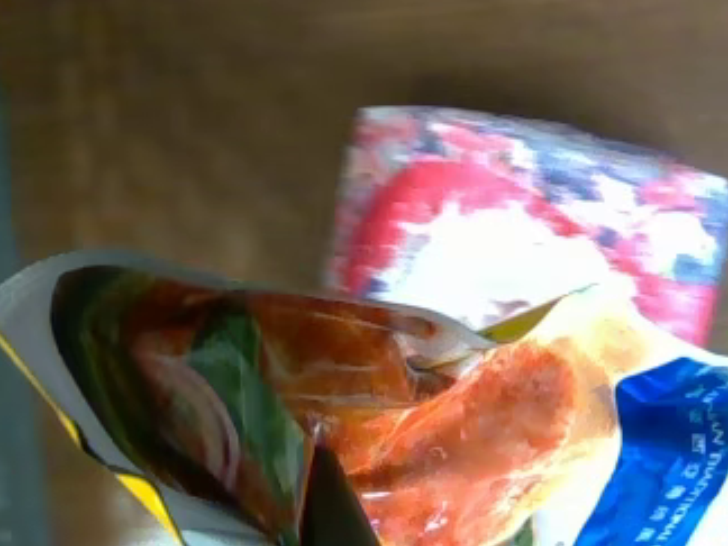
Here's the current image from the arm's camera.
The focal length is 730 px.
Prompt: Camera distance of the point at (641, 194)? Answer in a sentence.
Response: From where the picture was taken, the point at (641, 194) is about 248 mm away.

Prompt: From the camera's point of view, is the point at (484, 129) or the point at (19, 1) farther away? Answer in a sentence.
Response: In terms of distance to the camera, between the point at (19, 1) and the point at (484, 129) the larger belongs to the point at (19, 1).

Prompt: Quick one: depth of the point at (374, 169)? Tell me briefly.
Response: The point at (374, 169) sits 269 mm from the camera.

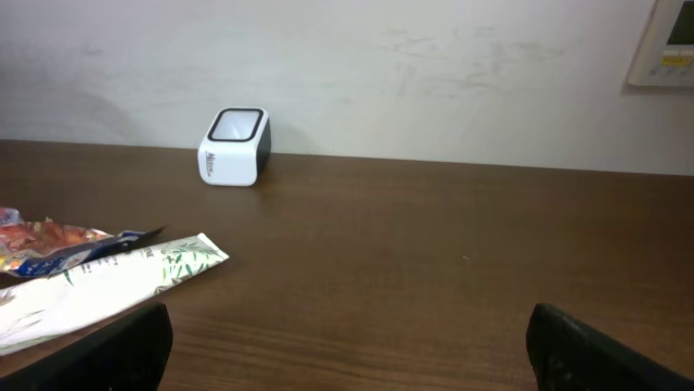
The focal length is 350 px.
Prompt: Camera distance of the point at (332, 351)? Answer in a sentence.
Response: From where the picture was taken, the point at (332, 351) is about 283 mm away.

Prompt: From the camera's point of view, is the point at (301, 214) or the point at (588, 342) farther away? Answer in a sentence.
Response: In terms of distance to the camera, between the point at (588, 342) and the point at (301, 214) the larger belongs to the point at (301, 214).

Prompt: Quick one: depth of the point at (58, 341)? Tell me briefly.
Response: The point at (58, 341) sits 291 mm from the camera.

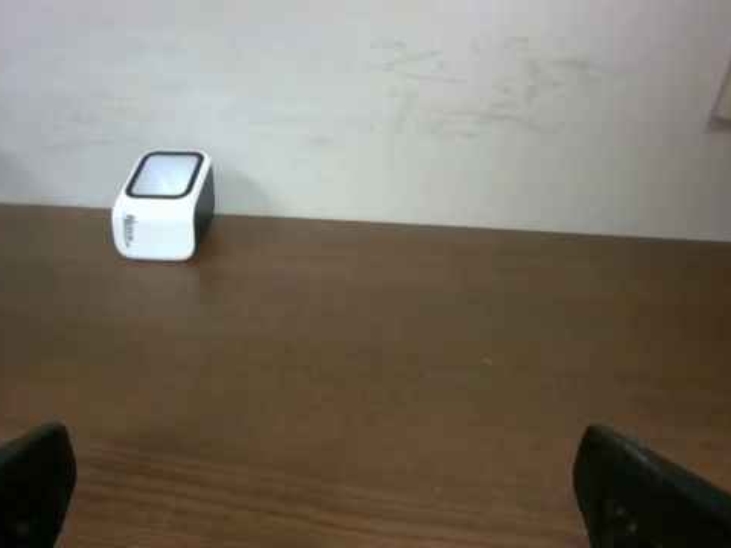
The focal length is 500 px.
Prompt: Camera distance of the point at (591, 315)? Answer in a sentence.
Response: From where the picture was taken, the point at (591, 315) is about 466 mm away.

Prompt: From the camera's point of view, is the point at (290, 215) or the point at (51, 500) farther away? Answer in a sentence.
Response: In terms of distance to the camera, between the point at (51, 500) and the point at (290, 215) the larger belongs to the point at (290, 215).

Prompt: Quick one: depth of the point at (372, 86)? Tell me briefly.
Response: The point at (372, 86) sits 552 mm from the camera.

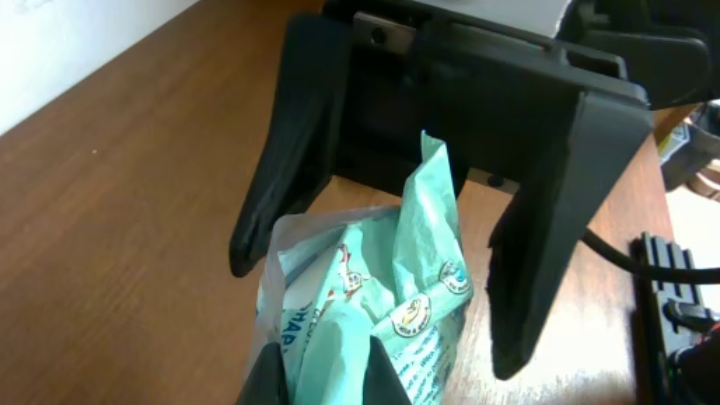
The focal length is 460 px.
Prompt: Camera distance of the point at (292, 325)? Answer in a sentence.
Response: From where the picture was taken, the point at (292, 325) is about 90 mm away.

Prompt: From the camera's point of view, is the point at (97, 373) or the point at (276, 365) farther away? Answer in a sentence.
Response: In terms of distance to the camera, between the point at (276, 365) and the point at (97, 373) the larger belongs to the point at (97, 373).

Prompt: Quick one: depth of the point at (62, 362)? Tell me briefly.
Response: The point at (62, 362) sits 348 mm from the camera.

